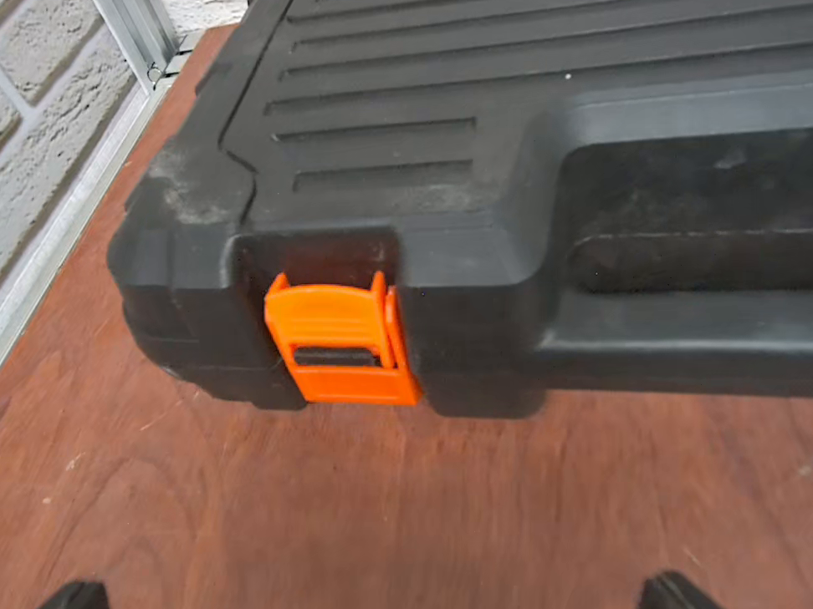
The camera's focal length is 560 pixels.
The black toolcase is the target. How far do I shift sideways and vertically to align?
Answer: 103 mm to the right; 50 mm up
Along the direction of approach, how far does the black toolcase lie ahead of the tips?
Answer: 69 mm
